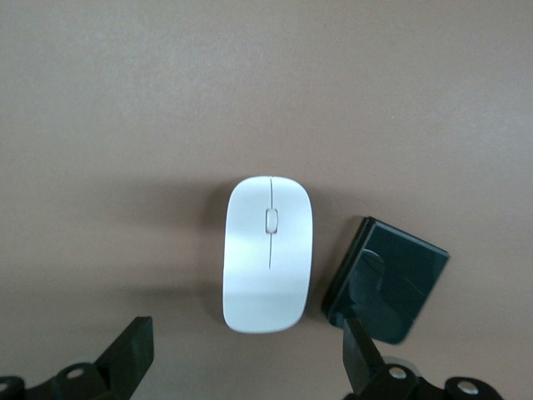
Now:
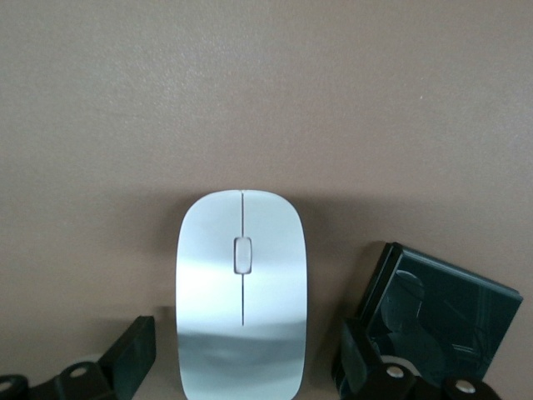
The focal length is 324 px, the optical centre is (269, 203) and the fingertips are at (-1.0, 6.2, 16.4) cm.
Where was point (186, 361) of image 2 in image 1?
[229, 292]
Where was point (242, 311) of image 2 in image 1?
[270, 259]
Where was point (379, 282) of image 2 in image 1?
[358, 243]
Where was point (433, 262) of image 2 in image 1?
[395, 231]
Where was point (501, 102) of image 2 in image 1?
[446, 123]
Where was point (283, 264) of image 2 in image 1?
[298, 228]
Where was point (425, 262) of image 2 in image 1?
[390, 230]
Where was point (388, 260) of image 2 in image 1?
[365, 229]
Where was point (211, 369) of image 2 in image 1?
[246, 298]
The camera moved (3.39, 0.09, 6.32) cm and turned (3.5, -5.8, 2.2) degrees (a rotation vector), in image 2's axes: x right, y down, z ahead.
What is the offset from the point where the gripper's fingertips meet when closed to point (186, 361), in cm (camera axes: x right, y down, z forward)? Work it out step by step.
In image 1: (229, 292)
Lens distortion: small
Corrected for the turn = (229, 292) rotated by (-3.5, 5.8, -2.2) degrees = (265, 314)
Disparity in x = 265 − 186 = 79 px
Pixels from centre = 265 − 269 = -4 px
Depth = (focal length × move right − pixels from centre × move ahead) / disparity = (324 × 3.39 − (-4) × 6.32) / 79 = (1098.36 − (-25.28)) / 79 = 1123.64 / 79 = 14.2 cm
Right of the camera = (x − centre x) × depth / focal length = (186 − 269) × 14.2 / 324 = -3.6 cm
Down from the camera = (y − centre y) × depth / focal length = (361 − 203) × 14.2 / 324 = 6.9 cm
From the fingertips = (right, down, depth) − fingertips = (-3.6, 6.9, 14.2) − (-1.0, 6.2, 16.4) = (-2.6, 0.7, -2.2) cm
Between the fingers? maybe
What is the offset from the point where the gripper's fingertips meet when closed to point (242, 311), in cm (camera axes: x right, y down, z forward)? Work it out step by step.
In image 1: (270, 259)
Lens distortion: small
Corrected for the turn = (270, 259) rotated by (-3.5, 5.8, -2.2) degrees = (306, 279)
Disparity in x = 306 − 242 = 64 px
Pixels from centre = 306 − 269 = 37 px
Depth = (focal length × move right − pixels from centre × move ahead) / disparity = (324 × 3.39 − 37 × 6.32) / 64 = (1098.36 − 233.84) / 64 = 864.52 / 64 = 13.5 cm
Right of the camera = (x − centre x) × depth / focal length = (242 − 269) × 13.5 / 324 = -1.1 cm
Down from the camera = (y − centre y) × depth / focal length = (311 − 203) × 13.5 / 324 = 4.5 cm
From the fingertips = (right, down, depth) − fingertips = (-1.1, 4.5, 13.5) − (-1.0, 6.2, 16.4) = (-0.1, -1.7, -2.9) cm
Between the fingers? no
